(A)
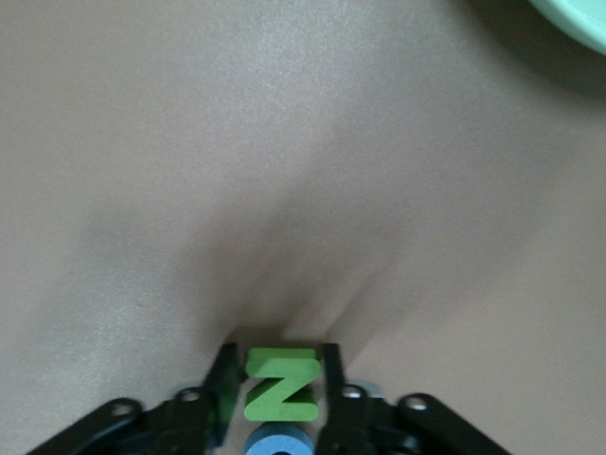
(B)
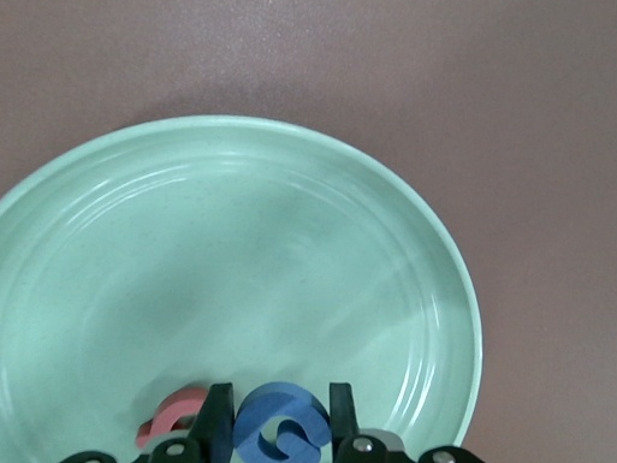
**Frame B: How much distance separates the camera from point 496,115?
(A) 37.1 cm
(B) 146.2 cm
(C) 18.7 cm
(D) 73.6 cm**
C

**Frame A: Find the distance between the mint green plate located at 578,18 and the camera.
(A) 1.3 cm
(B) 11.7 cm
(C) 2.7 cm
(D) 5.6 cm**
B

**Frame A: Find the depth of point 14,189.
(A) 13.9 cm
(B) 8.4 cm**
A

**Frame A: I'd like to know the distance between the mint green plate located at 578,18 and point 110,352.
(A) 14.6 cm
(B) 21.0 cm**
B

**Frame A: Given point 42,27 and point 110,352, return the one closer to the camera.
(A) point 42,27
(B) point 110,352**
A

